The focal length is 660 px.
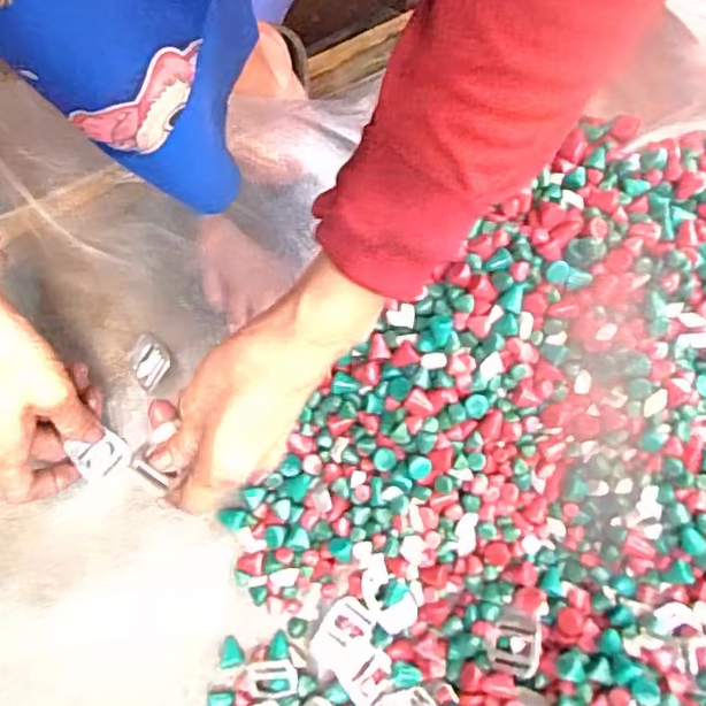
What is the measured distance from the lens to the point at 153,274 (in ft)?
1.404

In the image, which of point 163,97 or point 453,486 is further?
point 453,486

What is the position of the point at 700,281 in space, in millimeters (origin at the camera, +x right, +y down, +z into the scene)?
(208, -43, 393)

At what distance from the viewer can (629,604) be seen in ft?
1.251

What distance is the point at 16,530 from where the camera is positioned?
40.9 cm

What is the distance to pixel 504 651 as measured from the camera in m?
0.384

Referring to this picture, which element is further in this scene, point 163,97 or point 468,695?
point 468,695

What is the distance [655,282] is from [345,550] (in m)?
0.244

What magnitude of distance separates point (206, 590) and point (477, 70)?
340 mm

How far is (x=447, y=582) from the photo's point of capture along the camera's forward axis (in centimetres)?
40.7

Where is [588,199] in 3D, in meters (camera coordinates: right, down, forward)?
(0.145, -0.095, 0.406)

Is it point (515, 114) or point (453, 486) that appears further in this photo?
point (453, 486)

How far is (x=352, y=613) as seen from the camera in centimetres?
39.3

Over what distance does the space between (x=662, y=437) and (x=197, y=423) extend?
27.4 centimetres

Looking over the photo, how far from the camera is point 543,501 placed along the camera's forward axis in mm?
407

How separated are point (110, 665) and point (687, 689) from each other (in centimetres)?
33.1

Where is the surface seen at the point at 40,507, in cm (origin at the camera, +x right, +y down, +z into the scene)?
(-19.8, 9.8, 41.6)

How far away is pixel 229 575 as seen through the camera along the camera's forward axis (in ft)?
1.367

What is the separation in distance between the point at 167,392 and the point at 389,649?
8.35 inches

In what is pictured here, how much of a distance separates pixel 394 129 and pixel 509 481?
23.4 cm

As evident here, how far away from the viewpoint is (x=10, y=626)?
0.396 meters
